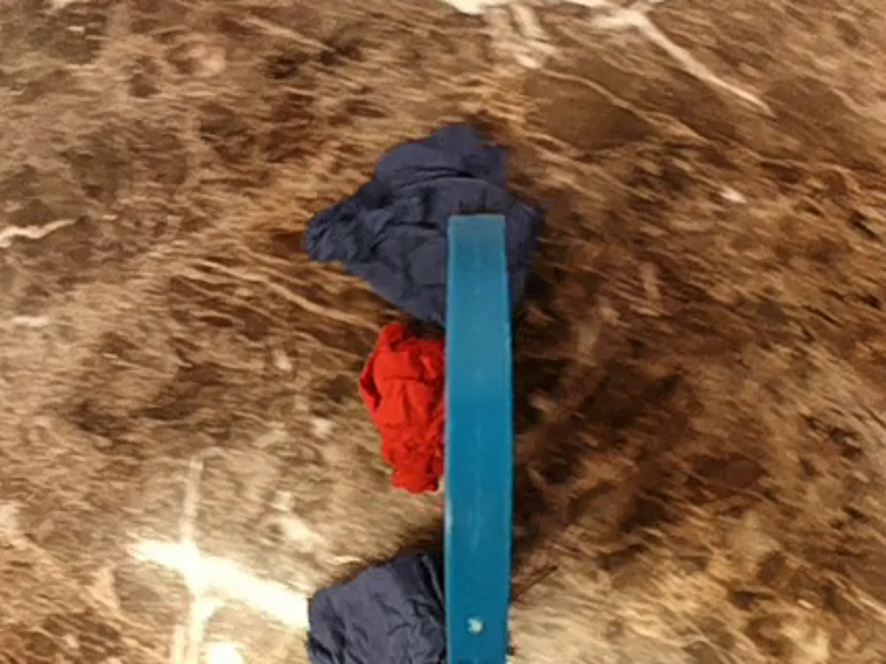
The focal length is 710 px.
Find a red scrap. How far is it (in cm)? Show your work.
Position in the image: (404, 365)
Edges: (402, 325), (402, 487)
Size in the image = 487 - 325 = 162 px
Physical size ~ 4.0 cm
Distance from the camera = focal length * physical size / size in the image = 710 * 4.0 / 162 = 17.5 cm
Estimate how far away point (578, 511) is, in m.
0.176
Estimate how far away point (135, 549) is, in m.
0.205
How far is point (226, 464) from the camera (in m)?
0.198
